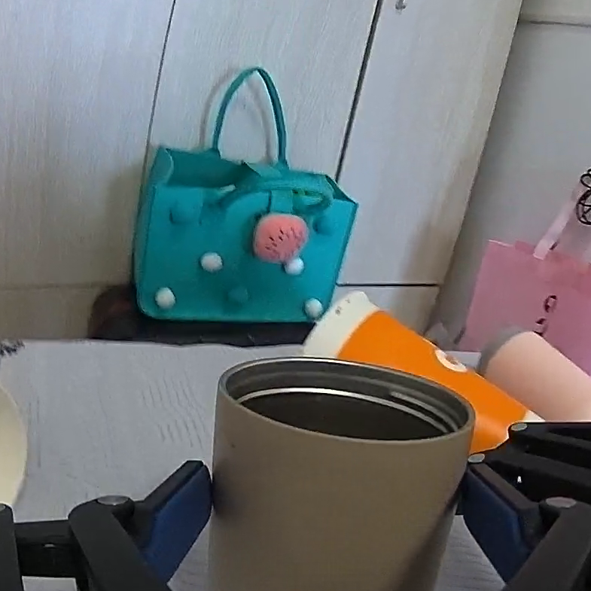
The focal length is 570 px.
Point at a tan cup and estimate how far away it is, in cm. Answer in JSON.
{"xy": [339, 464], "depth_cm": 11.6}
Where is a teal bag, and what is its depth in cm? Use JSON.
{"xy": [210, 216], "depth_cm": 67.8}
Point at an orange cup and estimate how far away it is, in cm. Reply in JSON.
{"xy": [352, 331], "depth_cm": 30.3}
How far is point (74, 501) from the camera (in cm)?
22.9
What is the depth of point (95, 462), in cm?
25.6
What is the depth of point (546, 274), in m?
0.919
